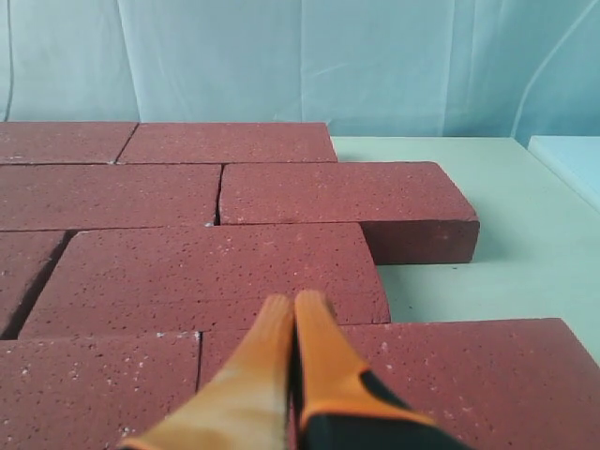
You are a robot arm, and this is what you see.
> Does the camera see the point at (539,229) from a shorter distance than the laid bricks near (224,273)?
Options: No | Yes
No
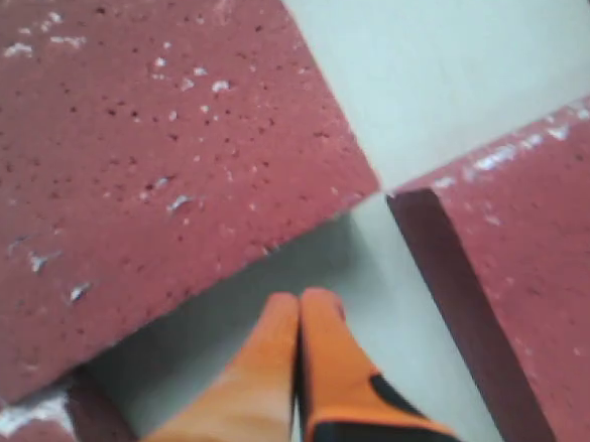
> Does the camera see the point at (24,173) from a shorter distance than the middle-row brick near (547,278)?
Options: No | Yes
Yes
